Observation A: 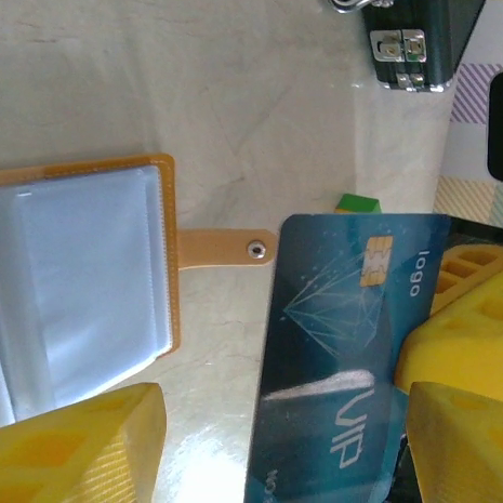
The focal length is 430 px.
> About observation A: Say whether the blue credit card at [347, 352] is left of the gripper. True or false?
False.
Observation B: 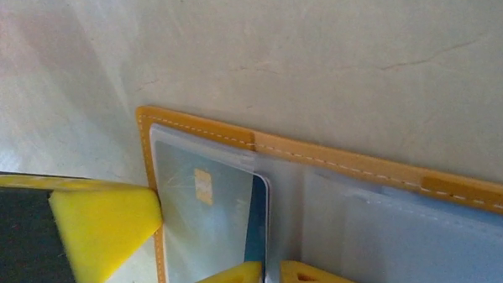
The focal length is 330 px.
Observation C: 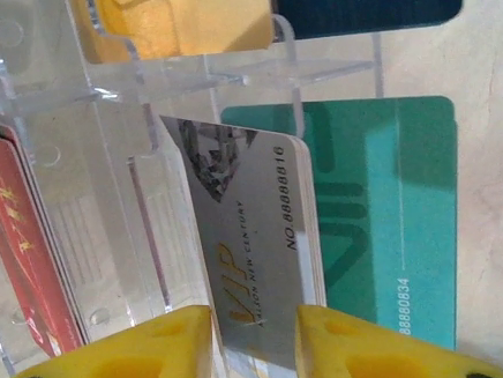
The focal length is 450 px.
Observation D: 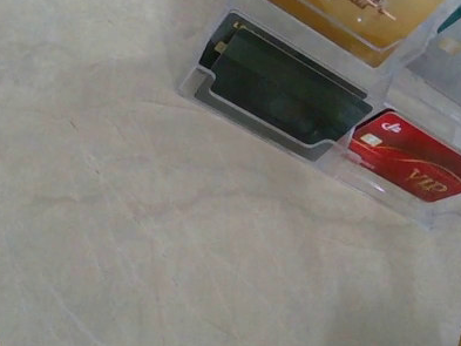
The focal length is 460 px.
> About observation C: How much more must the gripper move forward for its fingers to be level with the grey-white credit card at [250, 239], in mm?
18 mm.
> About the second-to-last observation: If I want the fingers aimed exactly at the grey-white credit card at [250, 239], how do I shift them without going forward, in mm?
Left: 0 mm / up: 10 mm.
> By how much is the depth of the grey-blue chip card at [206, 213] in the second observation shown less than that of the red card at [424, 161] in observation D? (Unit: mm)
159 mm.
